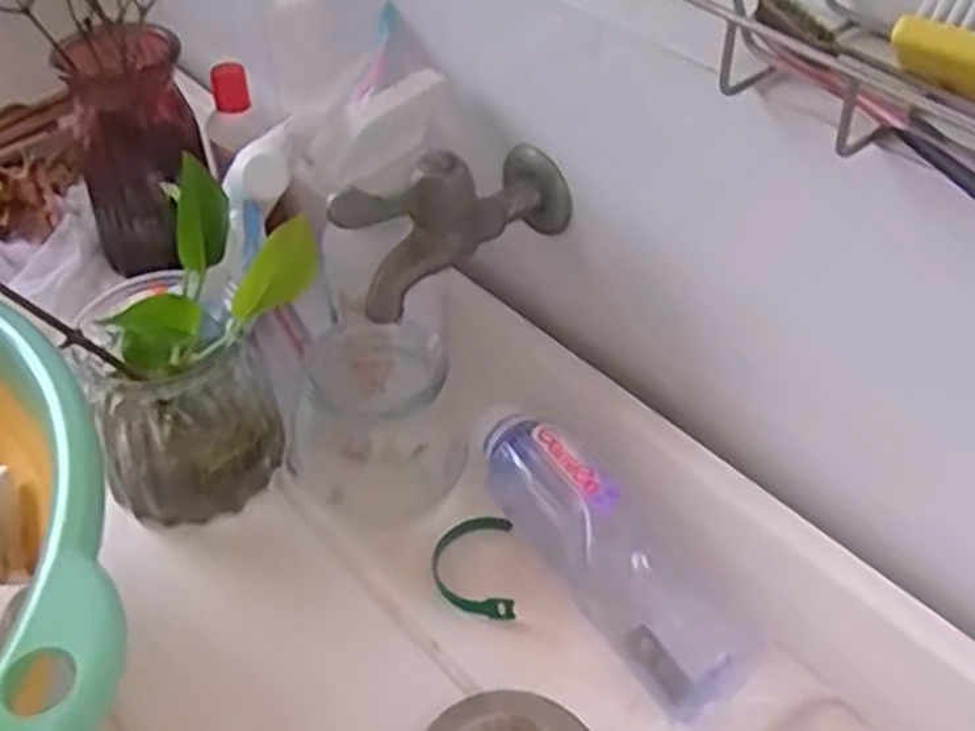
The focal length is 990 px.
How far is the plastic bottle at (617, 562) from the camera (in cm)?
48.7
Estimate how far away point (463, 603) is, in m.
0.496
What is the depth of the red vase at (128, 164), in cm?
66.5
